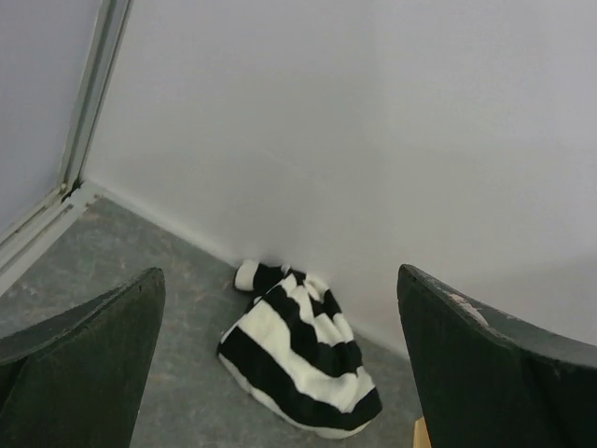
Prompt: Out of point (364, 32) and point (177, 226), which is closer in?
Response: point (364, 32)

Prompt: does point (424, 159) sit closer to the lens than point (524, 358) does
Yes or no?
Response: No

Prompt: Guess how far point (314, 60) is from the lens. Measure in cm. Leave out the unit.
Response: 58.8

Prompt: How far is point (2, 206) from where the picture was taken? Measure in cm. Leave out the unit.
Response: 57.6

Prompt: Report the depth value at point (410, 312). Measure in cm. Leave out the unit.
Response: 13.4

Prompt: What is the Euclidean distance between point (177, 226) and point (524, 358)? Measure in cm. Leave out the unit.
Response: 75.5

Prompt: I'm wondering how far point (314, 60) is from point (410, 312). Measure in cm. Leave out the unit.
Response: 52.7

